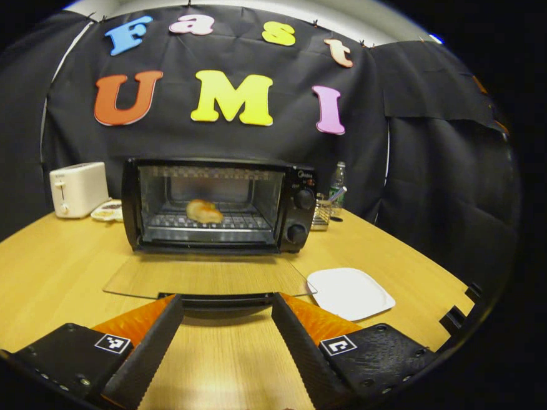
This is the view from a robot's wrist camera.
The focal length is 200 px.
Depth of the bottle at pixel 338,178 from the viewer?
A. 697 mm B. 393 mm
A
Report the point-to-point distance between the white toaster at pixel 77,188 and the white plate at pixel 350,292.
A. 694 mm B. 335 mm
A
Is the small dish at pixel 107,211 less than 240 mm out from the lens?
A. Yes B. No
B
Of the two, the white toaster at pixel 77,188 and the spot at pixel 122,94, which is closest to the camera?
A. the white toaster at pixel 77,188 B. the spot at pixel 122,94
A
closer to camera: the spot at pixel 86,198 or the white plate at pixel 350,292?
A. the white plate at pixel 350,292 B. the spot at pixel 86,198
A
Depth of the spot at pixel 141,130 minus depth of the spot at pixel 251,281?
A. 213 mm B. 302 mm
B
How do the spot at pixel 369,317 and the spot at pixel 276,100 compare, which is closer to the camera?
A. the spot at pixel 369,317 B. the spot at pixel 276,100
A
